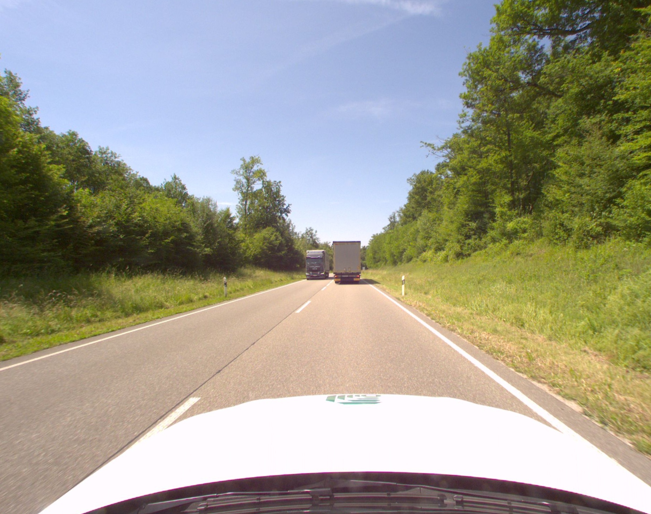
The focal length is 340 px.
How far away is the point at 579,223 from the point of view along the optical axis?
1405 cm

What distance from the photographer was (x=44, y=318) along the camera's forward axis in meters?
9.87

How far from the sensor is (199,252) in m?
28.6

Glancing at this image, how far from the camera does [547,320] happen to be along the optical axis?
23.9 feet

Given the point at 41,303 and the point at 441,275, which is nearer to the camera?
the point at 41,303

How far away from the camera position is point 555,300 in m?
9.08

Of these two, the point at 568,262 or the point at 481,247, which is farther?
the point at 481,247

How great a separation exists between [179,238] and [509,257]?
23221 mm

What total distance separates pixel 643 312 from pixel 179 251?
85.9 feet

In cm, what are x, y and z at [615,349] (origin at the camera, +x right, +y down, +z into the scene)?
(490, 153, 532)

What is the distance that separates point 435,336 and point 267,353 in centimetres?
361

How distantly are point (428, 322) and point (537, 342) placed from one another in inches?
117

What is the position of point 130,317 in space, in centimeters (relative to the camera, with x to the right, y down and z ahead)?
(-687, 213, 1250)

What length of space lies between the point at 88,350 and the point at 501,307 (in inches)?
410

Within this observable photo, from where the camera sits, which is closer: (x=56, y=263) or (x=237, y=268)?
(x=56, y=263)

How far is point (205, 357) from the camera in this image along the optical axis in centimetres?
597

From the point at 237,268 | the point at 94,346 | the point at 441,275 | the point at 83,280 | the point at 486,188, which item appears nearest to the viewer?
the point at 94,346

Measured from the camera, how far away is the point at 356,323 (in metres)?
9.19

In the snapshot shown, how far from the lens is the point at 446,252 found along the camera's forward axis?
32.7m

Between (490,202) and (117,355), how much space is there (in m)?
29.5

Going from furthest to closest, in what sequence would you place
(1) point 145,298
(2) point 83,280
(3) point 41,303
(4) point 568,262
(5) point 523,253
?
(5) point 523,253, (2) point 83,280, (1) point 145,298, (4) point 568,262, (3) point 41,303

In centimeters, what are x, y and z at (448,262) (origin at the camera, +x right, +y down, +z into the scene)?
(1177, 56, 3148)

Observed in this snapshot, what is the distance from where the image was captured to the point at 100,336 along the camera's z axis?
8.45 m
